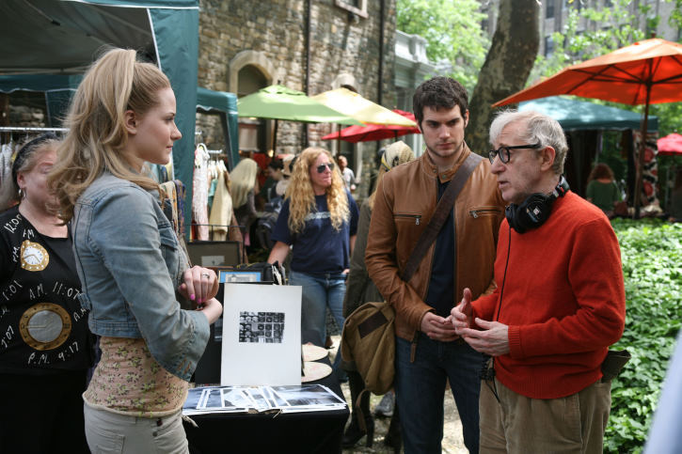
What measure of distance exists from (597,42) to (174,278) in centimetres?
2350

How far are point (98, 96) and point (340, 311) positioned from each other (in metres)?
3.67

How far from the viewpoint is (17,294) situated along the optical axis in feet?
8.39

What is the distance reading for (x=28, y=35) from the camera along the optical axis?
619cm

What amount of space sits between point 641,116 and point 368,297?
35.2 feet

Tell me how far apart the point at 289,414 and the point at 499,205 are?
126cm

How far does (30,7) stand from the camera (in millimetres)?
5363

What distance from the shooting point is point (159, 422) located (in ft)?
5.46

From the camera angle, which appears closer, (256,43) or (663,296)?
(663,296)

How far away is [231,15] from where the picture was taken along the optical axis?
1345 centimetres

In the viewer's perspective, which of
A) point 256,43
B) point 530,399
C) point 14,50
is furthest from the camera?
point 256,43

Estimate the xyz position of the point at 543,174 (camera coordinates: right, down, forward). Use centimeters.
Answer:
(71, -19, 212)

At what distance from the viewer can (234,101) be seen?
8961 mm

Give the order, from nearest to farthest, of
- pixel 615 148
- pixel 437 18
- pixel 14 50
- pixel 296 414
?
pixel 296 414
pixel 14 50
pixel 615 148
pixel 437 18

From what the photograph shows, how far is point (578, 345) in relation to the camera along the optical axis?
1.91m

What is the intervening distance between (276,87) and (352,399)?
719cm

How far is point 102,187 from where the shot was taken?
1.54 metres

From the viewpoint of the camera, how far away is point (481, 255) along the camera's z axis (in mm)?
2607

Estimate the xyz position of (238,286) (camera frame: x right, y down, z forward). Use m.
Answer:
(-0.47, 0.27, 2.74)

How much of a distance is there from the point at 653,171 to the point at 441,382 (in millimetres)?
10361

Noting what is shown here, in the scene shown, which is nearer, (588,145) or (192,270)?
(192,270)

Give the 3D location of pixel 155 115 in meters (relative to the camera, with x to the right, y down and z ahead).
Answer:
(-0.51, -0.31, 1.66)

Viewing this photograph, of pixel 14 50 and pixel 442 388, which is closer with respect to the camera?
pixel 442 388
